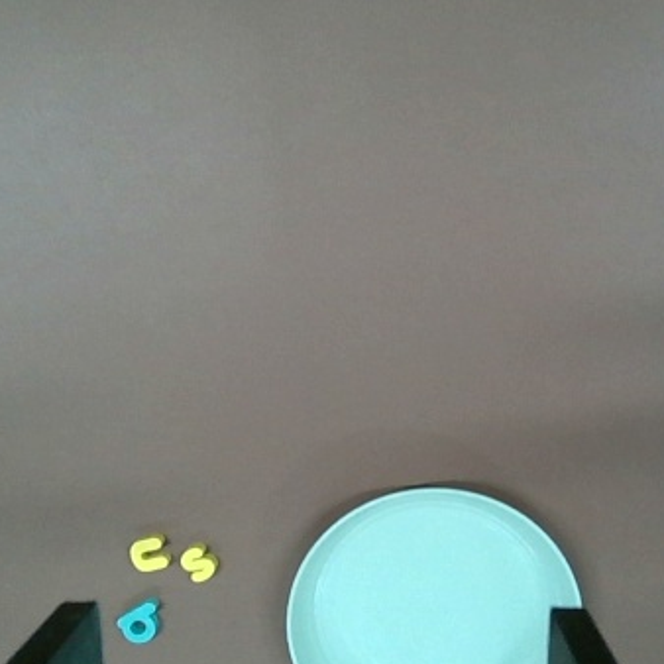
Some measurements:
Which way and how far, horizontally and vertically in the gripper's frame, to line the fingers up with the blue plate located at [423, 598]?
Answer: Right by 4.3 cm, down by 15.5 cm
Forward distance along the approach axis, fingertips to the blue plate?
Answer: 34.6 cm
